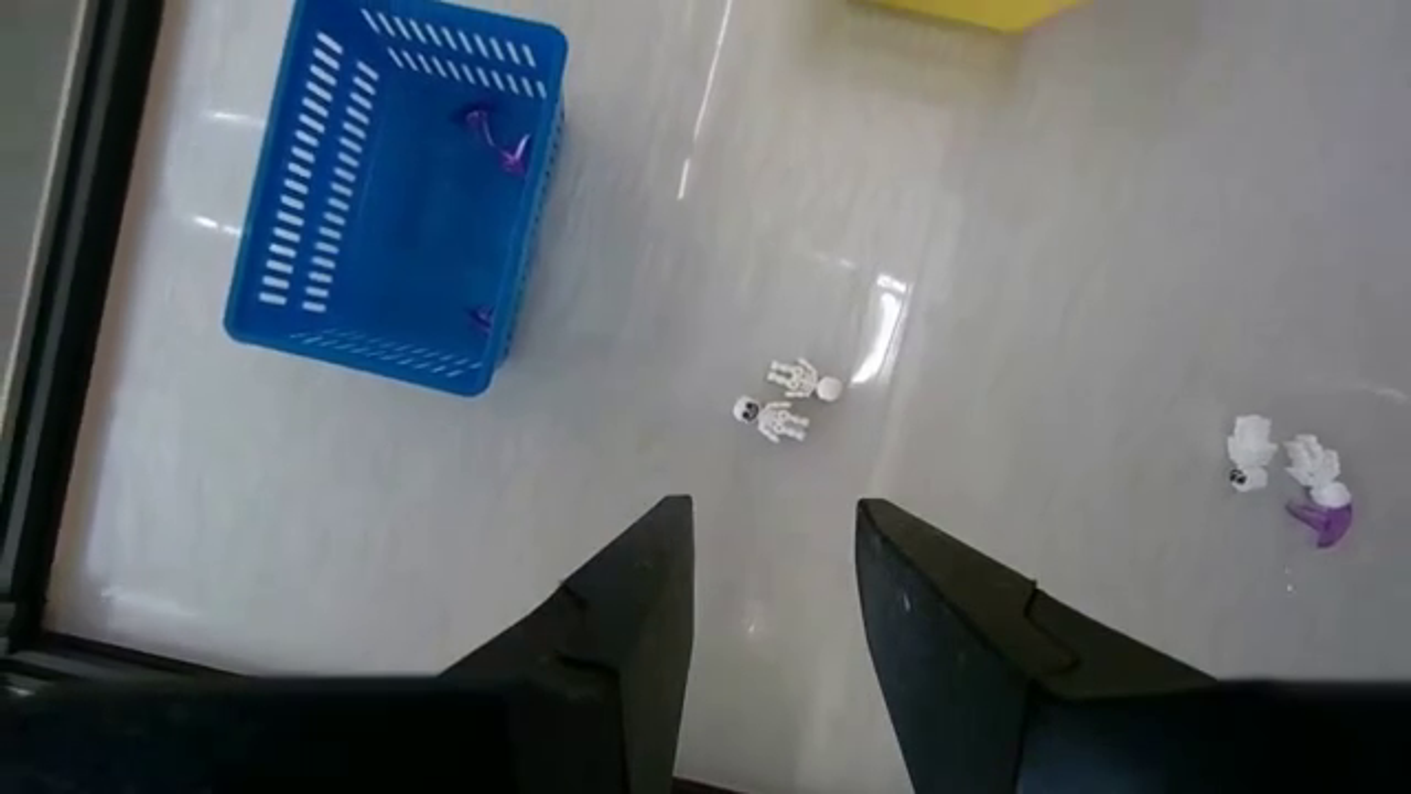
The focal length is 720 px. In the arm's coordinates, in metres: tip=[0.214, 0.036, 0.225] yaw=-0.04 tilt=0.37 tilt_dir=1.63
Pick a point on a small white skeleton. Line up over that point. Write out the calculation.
Small white skeleton: at (772, 417)
Going straight down, the gripper lands at: (754, 455)
Gap right in the image: about 0.008 m
Gap up in the image: about 0.018 m
Image right, in the arm's axes = (cos(yaw), sin(yaw)) = (cos(-0.04), sin(-0.04)) = (0.999, -0.040)
Image up, in the arm's axes = (-sin(yaw), cos(yaw)) = (0.040, 0.999)
Move = gap right * image right + gap up * image up = 0.008 * (0.999, -0.040) + 0.018 * (0.040, 0.999) = (0.009, 0.018) m
New position = tip + move = (0.214, 0.036) + (0.009, 0.018) = (0.223, 0.054) m
Distance to move = sqrt(0.009^2 + 0.018^2) = 0.02012 m
Lined up before moving (within 0.02 m)? 0.02012 >= 0.02, so no
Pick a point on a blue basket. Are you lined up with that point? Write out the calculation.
Blue basket: at (393, 217)
Going straight down, the gripper lands at: (754, 455)
Gap right in the image: about -0.173 m
Gap up in the image: about 0.114 m
Image right, in the arm's axes = (cos(yaw), sin(yaw)) = (cos(-0.04), sin(-0.04)) = (0.999, -0.040)
Image up, in the arm's axes = (-sin(yaw), cos(yaw)) = (0.040, 0.999)
Move = gap right * image right + gap up * image up = -0.173 * (0.999, -0.040) + 0.114 * (0.040, 0.999) = (-0.168, 0.121) m
New position = tip + move = (0.214, 0.036) + (-0.168, 0.121) = (0.046, 0.157) m
Distance to move = sqrt((-0.168)^2 + 0.121^2) = 0.207 m
Lined up (within 0.02 m)? 0.207 >= 0.02, so no
